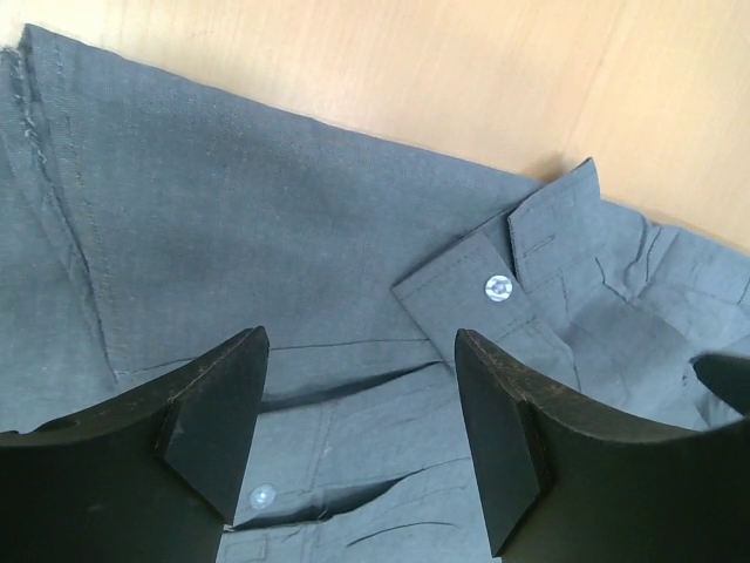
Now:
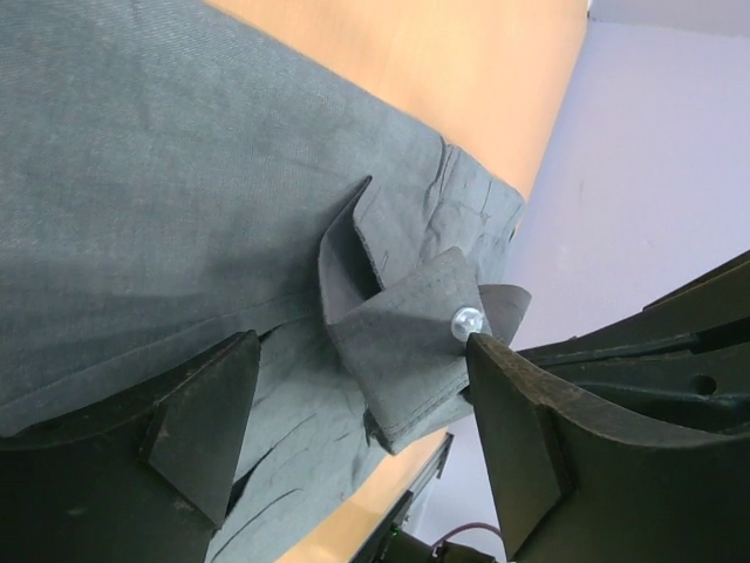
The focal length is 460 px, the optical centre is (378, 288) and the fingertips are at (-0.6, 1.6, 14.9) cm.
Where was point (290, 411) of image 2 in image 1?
[445, 441]
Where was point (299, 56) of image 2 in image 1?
[446, 161]
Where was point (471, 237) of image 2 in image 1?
[721, 330]
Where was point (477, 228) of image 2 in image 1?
[731, 319]
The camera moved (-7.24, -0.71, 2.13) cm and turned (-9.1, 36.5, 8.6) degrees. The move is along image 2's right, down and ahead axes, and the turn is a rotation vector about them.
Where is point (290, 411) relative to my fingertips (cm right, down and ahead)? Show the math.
Same point in image 1: (445, 441)
Lens distortion: small
Corrected for the turn = (445, 441) rotated by (9.1, -36.5, -8.6) degrees = (155, 384)
Parallax in x = 155 - 290 = -135 px
Pixels from centre = 155 - 378 = -223 px
Depth = (focal length × move right - pixels from centre × move ahead) / parallax = (460 × (-7.24) - (-223) × 2.13) / (-135) = (-3330.4 - (-474.99)) / (-135) = -2855.41 / (-135) = 21.2 cm
Right of the camera = (x - centre x) × depth / focal length = (290 - 378) × 21.2 / 460 = -4.1 cm
Down from the camera = (y - centre y) × depth / focal length = (411 - 288) × 21.2 / 460 = 5.7 cm
From the fingertips = (right, down, depth) - fingertips = (-4.1, 5.7, 21.2) - (-0.6, 1.6, 14.9) = (-3.5, 4.1, 6.3) cm
Is that point where the fingertips would close? no
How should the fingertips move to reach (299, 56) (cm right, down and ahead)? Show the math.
Same point in image 1: (446, 161)
Lens distortion: small
Corrected for the turn = (446, 161) rotated by (9.1, -36.5, -8.6) degrees = (94, 66)
Parallax in x = 94 - 299 = -205 px
Pixels from centre = 94 - 378 = -284 px
Depth = (focal length × move right - pixels from centre × move ahead) / parallax = (460 × (-7.24) - (-284) × 2.13) / (-205) = (-3330.4 - (-604.92)) / (-205) = -2725.48 / (-205) = 13.3 cm
Right of the camera = (x - centre x) × depth / focal length = (299 - 378) × 13.3 / 460 = -2.3 cm
Down from the camera = (y - centre y) × depth / focal length = (56 - 288) × 13.3 / 460 = -6.7 cm
From the fingertips = (right, down, depth) - fingertips = (-2.3, -6.7, 13.3) - (-0.6, 1.6, 14.9) = (-1.7, -8.3, -1.6) cm
Is that point where the fingertips would close? no
